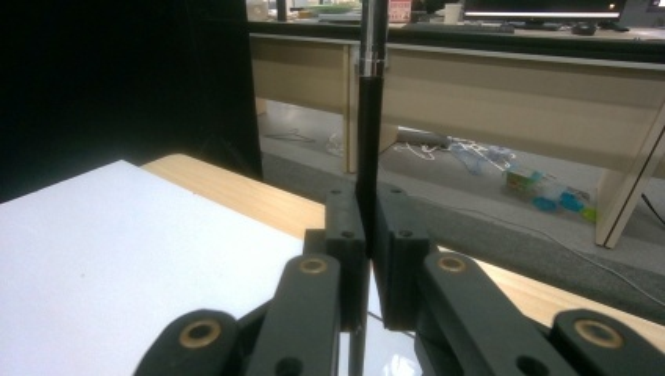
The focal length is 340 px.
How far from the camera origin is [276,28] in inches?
52.49

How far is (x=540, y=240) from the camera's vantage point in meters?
1.389

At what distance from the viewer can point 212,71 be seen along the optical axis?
1214mm

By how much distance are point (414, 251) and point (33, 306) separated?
382 millimetres

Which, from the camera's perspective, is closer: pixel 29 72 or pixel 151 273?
pixel 151 273

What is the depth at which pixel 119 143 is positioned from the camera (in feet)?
3.160

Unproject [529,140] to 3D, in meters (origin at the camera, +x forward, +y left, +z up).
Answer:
(1.307, -0.759, 0.185)

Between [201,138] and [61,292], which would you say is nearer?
[61,292]

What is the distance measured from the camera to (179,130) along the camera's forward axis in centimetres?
114.6

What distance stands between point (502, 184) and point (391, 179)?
574mm

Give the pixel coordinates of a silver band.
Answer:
(370,66)

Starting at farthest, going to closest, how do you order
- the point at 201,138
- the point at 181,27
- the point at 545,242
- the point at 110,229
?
the point at 545,242 > the point at 201,138 > the point at 181,27 > the point at 110,229

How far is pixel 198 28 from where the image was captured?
1.138m

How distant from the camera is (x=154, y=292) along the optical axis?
317 mm

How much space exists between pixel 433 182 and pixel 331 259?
1.808m

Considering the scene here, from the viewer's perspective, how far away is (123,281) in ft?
1.088

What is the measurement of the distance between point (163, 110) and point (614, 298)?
5.276 ft

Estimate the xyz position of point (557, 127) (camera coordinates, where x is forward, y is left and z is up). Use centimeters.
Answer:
(122.4, -81.4, 21.9)
